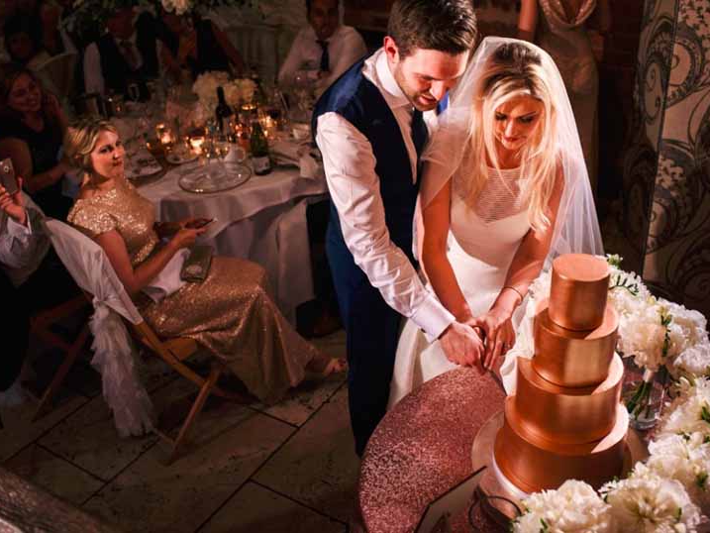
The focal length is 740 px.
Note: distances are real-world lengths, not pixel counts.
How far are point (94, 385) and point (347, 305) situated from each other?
57.9 inches

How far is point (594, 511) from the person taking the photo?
1071 mm

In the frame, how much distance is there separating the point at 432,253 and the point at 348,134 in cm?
48

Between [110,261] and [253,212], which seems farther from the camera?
[253,212]

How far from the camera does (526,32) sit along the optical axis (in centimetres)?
376

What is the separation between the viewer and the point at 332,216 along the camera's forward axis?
2.51m

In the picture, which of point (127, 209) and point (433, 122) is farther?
point (127, 209)

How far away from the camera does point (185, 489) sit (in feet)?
8.99

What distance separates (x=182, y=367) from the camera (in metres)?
2.86

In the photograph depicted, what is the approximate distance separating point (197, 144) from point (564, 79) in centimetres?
192

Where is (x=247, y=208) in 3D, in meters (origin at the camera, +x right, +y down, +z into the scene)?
(-0.47, -0.25, 3.22)

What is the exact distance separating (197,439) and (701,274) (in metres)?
2.25

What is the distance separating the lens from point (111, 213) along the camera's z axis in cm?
273

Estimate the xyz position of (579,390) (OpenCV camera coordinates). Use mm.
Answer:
(392, 217, 1279)

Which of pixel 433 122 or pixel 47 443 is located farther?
pixel 47 443

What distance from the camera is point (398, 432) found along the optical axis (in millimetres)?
1675

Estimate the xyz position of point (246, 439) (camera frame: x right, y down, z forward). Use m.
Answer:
(-0.44, 0.69, 2.96)

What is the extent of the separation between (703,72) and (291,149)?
1.73 metres

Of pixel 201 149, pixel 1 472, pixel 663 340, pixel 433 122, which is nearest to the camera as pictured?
pixel 1 472

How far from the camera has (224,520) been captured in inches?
102

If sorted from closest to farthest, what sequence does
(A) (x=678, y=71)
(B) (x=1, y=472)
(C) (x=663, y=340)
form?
(B) (x=1, y=472), (C) (x=663, y=340), (A) (x=678, y=71)

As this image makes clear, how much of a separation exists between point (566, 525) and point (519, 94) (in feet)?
4.15

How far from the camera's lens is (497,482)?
4.76ft
